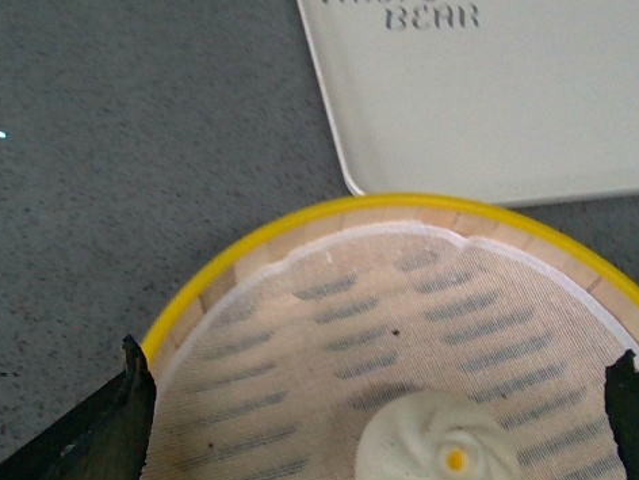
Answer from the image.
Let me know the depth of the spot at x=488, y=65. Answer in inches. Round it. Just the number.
16

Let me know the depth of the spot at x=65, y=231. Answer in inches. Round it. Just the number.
11

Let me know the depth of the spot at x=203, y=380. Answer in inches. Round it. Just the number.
8

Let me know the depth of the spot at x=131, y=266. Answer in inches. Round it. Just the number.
11

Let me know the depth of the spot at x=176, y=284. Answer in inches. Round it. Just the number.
11

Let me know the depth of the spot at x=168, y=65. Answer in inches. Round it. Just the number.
15

